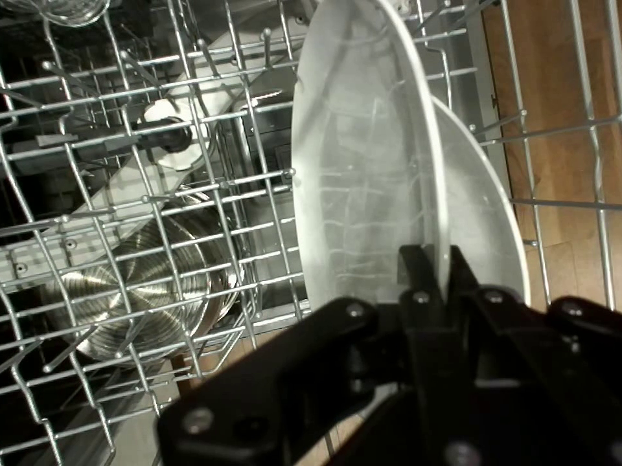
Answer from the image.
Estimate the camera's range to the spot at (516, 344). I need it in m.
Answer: 0.100 metres.
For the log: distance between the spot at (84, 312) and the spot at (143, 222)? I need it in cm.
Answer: 20.8 centimetres.
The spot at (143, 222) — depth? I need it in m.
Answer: 0.411 metres.
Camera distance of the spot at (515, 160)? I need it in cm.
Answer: 101.0 centimetres.
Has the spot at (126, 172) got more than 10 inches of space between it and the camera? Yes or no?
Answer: Yes.
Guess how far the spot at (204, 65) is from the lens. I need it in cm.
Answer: 39.2 centimetres.
